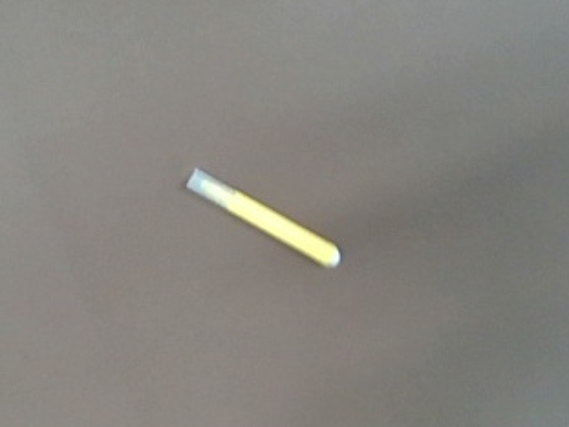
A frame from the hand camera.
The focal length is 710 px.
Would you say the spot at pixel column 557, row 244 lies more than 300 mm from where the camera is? Yes.
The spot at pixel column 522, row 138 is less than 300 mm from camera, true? No.
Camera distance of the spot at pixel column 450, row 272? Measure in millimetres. Roughly 597 mm.
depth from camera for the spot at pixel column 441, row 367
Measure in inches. Roughly 24.1 in.
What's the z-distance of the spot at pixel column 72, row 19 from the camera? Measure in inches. Roughly 19.4 in.
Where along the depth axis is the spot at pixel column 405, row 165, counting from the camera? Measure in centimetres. Roughly 57.0 cm.
